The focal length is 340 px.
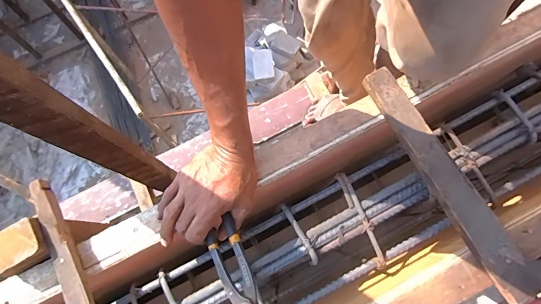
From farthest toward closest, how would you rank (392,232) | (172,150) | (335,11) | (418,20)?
(172,150) > (392,232) > (335,11) > (418,20)

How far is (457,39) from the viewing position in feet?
1.252

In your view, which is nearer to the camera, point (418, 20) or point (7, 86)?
point (418, 20)

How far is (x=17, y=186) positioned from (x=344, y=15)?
2156 mm

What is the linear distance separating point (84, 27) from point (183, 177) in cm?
231.6

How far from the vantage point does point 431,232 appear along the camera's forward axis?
497 millimetres

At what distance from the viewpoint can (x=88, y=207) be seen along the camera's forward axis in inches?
69.89

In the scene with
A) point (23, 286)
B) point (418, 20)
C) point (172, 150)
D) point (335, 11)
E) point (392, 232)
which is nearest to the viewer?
point (418, 20)

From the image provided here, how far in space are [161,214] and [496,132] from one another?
50.8cm

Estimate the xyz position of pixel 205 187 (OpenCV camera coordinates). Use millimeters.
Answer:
(-82, 45, 423)

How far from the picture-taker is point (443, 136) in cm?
52.8

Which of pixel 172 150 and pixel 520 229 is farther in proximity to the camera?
pixel 172 150

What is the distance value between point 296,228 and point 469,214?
22.4 centimetres

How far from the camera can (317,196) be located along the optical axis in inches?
20.05

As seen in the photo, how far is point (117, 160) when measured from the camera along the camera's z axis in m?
0.799

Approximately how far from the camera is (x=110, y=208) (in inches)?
71.12

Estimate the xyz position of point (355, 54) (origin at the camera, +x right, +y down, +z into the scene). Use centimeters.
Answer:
(18.6, -21.5, 74.4)

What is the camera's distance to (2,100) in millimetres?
480

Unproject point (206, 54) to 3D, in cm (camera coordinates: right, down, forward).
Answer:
(-6.7, -10.2, 35.0)

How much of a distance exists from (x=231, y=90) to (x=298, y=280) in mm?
410

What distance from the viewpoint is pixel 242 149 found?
42.7 cm

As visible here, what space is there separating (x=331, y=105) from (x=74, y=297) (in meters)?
0.843

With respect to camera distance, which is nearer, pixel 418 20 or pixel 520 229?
pixel 418 20
